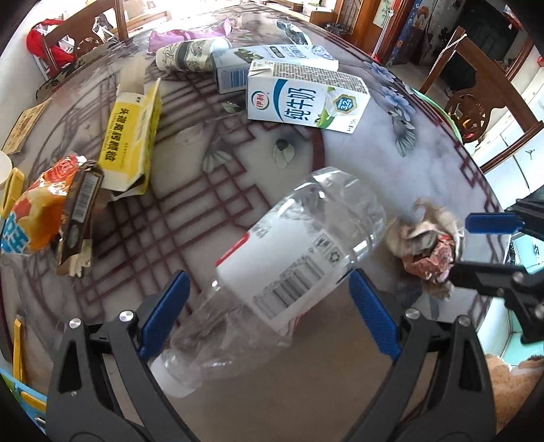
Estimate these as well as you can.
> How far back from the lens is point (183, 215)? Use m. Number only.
0.154
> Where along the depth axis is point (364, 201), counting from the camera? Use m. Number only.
0.105
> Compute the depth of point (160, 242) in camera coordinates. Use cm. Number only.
14.5
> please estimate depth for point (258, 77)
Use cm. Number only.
14.6
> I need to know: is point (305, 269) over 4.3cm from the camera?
Yes
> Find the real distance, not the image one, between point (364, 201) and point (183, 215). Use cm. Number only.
12.9
